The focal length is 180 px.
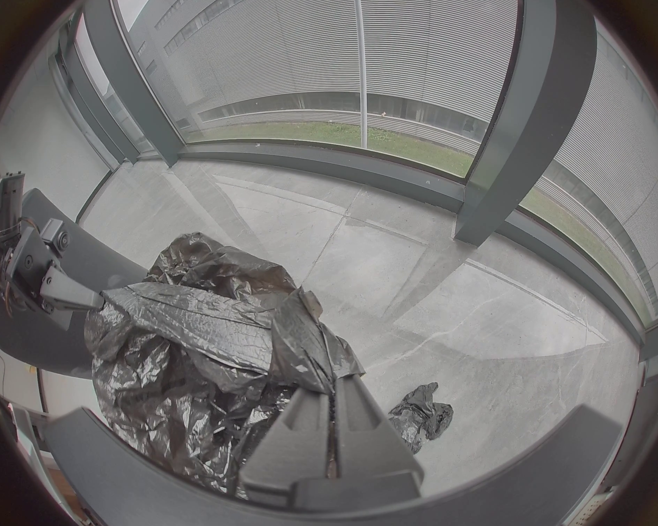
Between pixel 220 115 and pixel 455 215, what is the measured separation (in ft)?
2.950

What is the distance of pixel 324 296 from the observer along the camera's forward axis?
352 millimetres

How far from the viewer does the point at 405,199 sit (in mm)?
434

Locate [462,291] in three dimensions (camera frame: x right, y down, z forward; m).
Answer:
(0.272, 0.057, 0.314)

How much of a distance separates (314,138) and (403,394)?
2.263ft

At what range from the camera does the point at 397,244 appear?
37.9 cm

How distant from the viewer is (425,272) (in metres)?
0.344

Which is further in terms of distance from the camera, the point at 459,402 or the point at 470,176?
the point at 470,176

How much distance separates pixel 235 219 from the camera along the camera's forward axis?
1.581 ft

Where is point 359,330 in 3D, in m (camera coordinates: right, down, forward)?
(0.056, 0.122, 0.314)

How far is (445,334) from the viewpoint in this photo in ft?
0.936

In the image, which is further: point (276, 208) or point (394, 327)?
point (276, 208)

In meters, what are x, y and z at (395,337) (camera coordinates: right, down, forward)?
(0.119, 0.133, 0.299)

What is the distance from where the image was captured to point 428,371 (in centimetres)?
26.3

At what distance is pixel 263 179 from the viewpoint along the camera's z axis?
54.7 centimetres

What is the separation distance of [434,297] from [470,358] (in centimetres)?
13.8

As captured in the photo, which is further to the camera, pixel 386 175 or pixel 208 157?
pixel 208 157

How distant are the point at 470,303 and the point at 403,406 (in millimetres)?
233

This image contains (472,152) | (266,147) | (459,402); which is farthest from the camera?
(266,147)

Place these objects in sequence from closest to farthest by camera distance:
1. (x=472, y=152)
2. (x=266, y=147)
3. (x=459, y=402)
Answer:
(x=459, y=402), (x=472, y=152), (x=266, y=147)

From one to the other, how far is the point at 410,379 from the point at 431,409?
77mm

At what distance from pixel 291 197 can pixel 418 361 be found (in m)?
0.496

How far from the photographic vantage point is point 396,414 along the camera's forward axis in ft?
0.684
